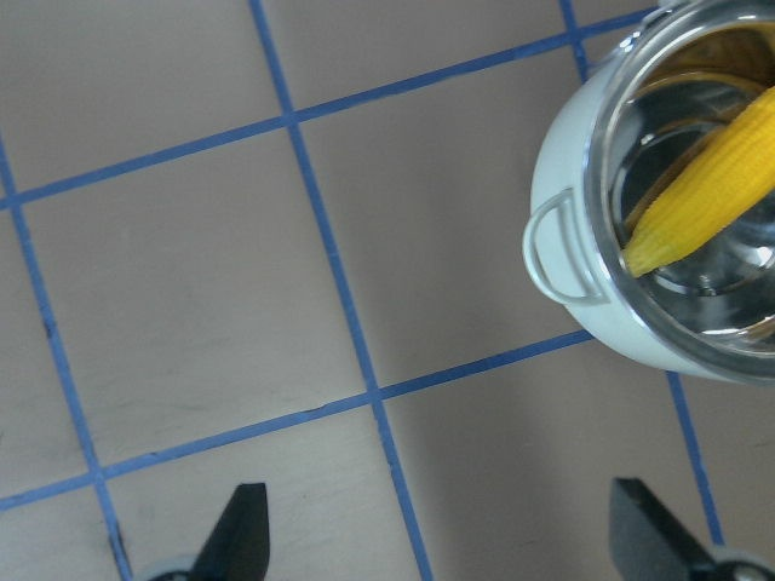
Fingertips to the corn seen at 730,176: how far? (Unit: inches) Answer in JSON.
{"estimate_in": 12.8}

